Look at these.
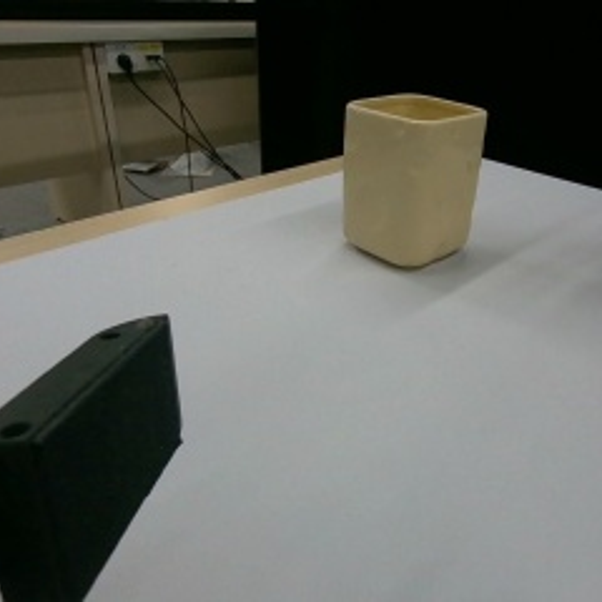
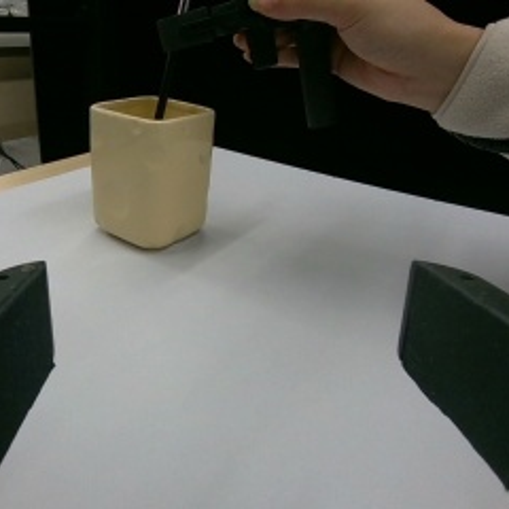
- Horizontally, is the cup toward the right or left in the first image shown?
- Right
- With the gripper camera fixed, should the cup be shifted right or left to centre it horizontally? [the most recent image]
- Right
